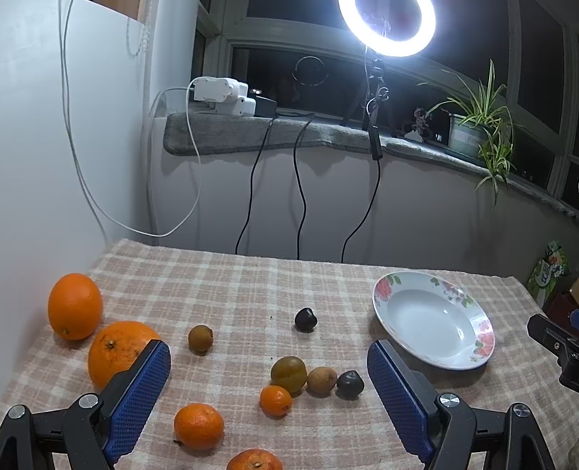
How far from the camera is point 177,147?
49.5 cm

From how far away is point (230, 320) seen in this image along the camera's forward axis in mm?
295

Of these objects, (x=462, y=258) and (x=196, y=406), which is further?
(x=462, y=258)

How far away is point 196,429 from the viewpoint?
14.9cm

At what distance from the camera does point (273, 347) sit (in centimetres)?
26.9

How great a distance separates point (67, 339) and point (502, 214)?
3.070 ft

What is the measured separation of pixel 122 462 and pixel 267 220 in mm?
512

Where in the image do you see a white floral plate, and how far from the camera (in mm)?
(434,319), 328 mm

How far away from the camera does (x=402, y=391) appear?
75mm

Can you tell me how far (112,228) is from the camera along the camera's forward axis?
40.7 centimetres

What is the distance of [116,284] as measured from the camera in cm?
31.3

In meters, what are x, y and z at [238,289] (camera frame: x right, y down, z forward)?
(-0.064, 0.068, 0.344)

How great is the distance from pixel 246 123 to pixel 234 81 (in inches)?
3.54

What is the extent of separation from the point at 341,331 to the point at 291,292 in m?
0.08

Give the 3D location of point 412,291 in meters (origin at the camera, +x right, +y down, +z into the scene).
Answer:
(0.172, 0.075, 0.360)

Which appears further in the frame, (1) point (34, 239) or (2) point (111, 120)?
(2) point (111, 120)

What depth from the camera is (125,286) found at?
0.31m

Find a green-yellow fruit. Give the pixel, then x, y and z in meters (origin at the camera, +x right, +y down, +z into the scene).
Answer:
[289, 372], at (0.001, 0.115, 0.217)

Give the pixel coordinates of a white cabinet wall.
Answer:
(0, 181)
